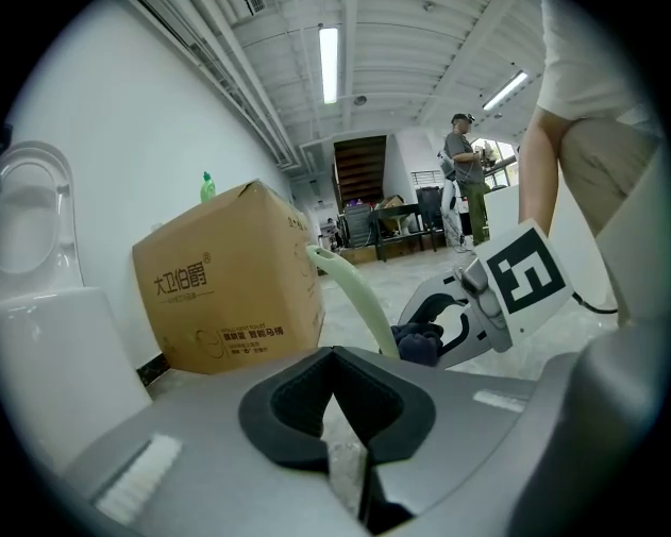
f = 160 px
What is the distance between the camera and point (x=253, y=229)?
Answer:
16.5 in
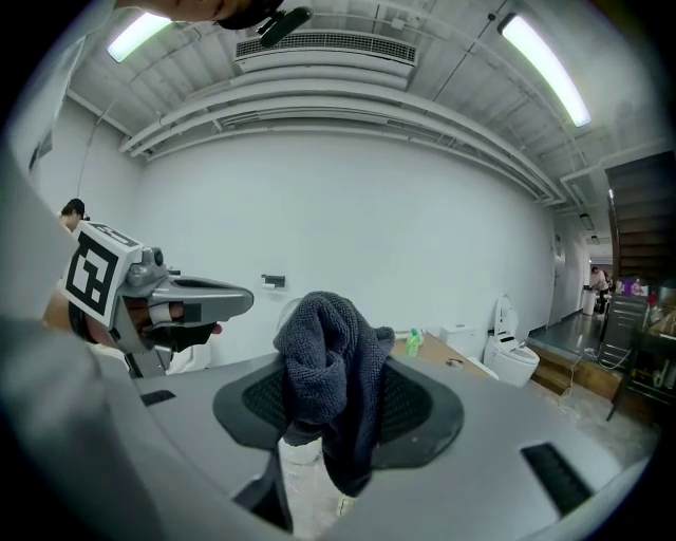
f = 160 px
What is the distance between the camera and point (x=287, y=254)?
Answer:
48.4 in
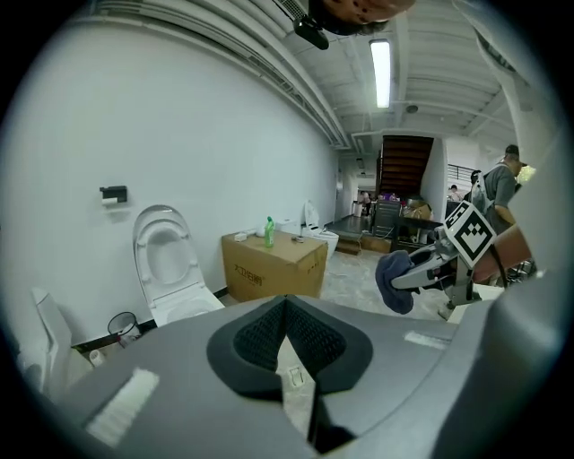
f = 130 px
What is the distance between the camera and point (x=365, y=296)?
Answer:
51.3 in
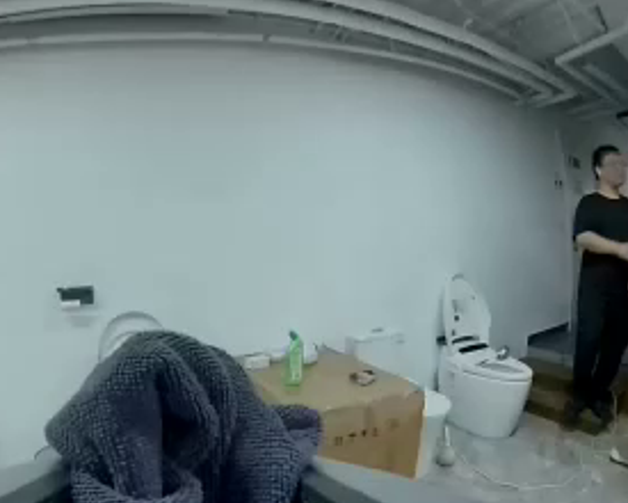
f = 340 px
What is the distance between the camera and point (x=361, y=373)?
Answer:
60.9 in
